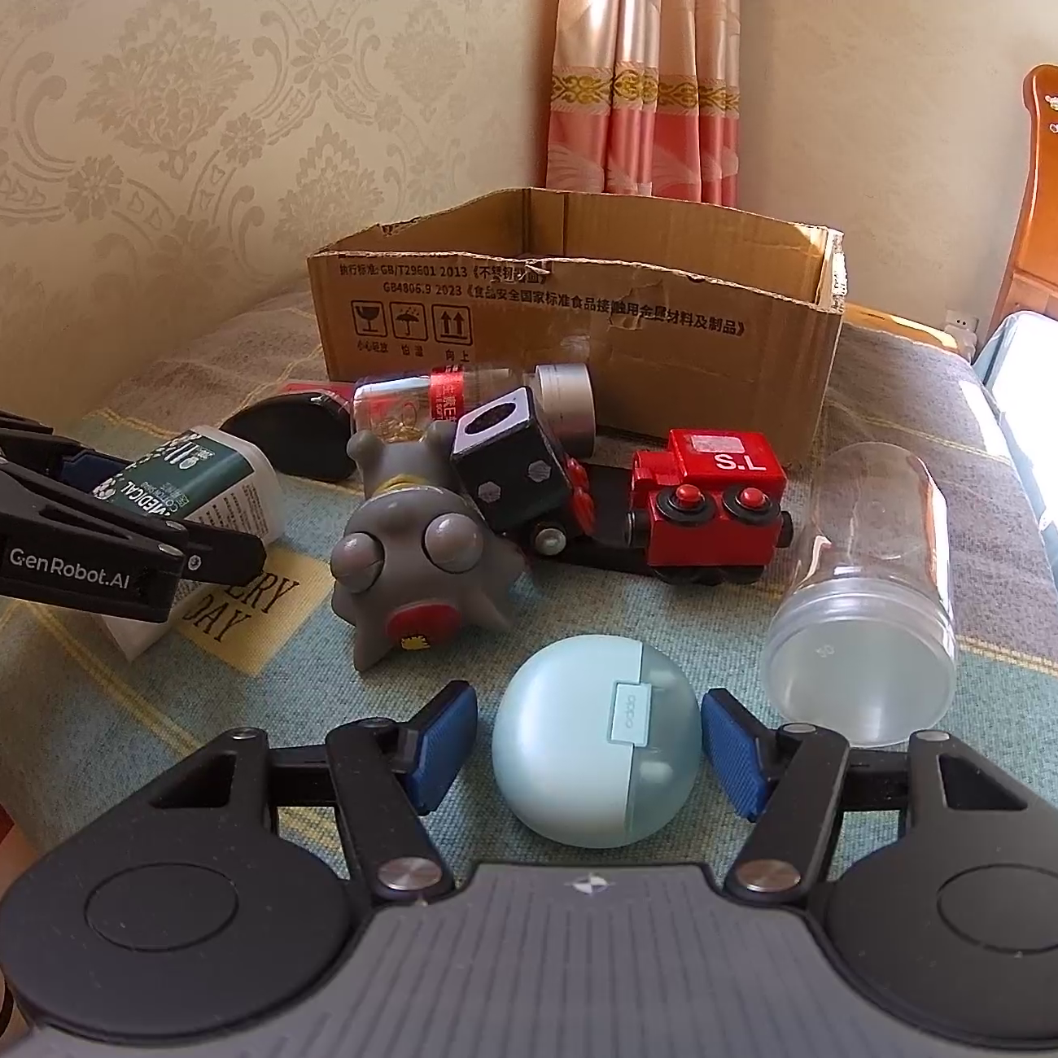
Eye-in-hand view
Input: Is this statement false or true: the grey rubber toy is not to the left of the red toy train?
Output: False
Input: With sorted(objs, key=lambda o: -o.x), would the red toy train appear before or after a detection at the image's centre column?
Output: Before
